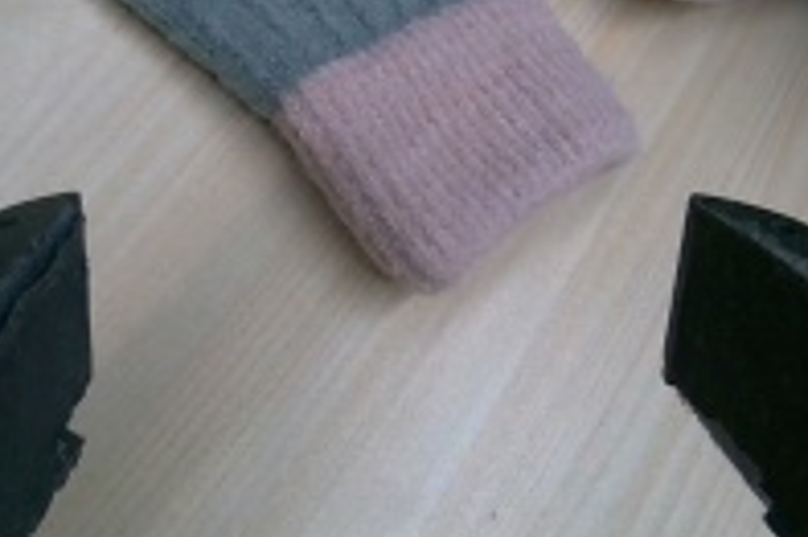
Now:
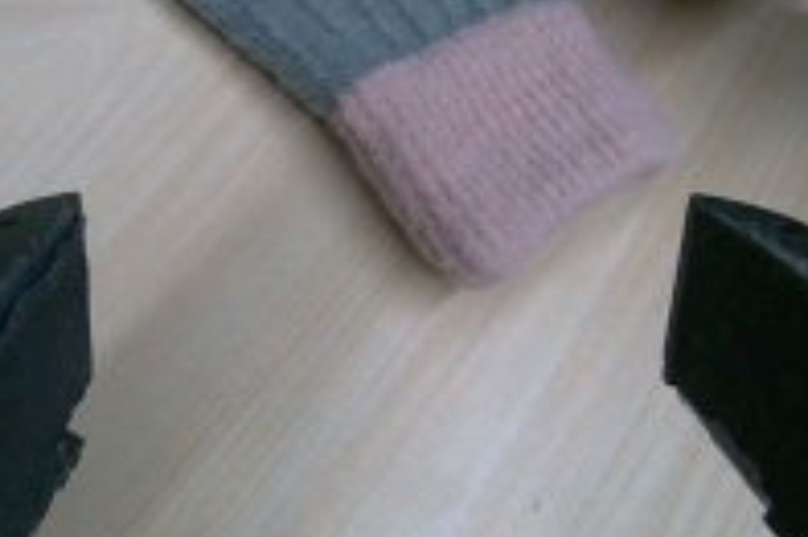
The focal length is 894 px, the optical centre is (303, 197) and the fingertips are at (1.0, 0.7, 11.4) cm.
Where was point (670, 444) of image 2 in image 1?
[632, 449]
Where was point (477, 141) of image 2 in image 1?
[427, 140]
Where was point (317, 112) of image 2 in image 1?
[262, 113]
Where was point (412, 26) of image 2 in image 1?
[360, 20]
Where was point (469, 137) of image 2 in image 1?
[419, 135]
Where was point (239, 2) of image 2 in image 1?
out of view
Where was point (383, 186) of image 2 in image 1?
[330, 190]
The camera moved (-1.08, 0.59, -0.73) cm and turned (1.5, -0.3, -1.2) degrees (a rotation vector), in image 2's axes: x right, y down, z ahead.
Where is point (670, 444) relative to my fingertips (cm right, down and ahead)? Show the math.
Same point in image 1: (632, 449)
Lens distortion: small
Corrected for the turn = (632, 449) rotated by (-1.5, 0.3, 1.2) degrees = (634, 482)
Disparity in y = 482 - 444 = 38 px
Pixels from centre = 482 - 197 = 285 px
Depth = (focal length * move down - pixels from centre * move ahead) / disparity = (894 * 0.59 - 285 * (-0.73)) / 38 = (527.46 - (-208.05)) / 38 = 735.51 / 38 = 19.4 cm
Right of the camera = (x - centre x) * depth / focal length = (670 - 303) * 19.4 / 894 = 8.0 cm
Down from the camera = (y - centre y) * depth / focal length = (444 - 197) * 19.4 / 894 = 5.4 cm
From the fingertips = (right, down, depth) - fingertips = (8.0, 5.4, 19.4) - (1.0, 0.7, 11.4) = (7.0, 4.7, 8.0) cm
Would the fingertips close on that exact spot? no
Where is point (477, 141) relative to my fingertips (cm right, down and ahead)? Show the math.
Same point in image 1: (427, 140)
Lens distortion: small
Corrected for the turn = (427, 140) rotated by (-1.5, 0.3, 1.2) degrees = (433, 166)
Disparity in x = 433 - 477 = -44 px
Pixels from centre = 433 - 303 = 130 px
Depth = (focal length * move right - pixels from centre * move ahead) / disparity = (894 * (-1.08) - 130 * (-0.73)) / (-44) = (-965.52 - (-94.9)) / (-44) = -870.62 / (-44) = 19.8 cm
Right of the camera = (x - centre x) * depth / focal length = (477 - 303) * 19.8 / 894 = 3.9 cm
Down from the camera = (y - centre y) * depth / focal length = (141 - 197) * 19.8 / 894 = -1.2 cm
From the fingertips = (right, down, depth) - fingertips = (3.9, -1.2, 19.8) - (1.0, 0.7, 11.4) = (2.9, -1.9, 8.4) cm
Would the fingertips close on that exact spot? no
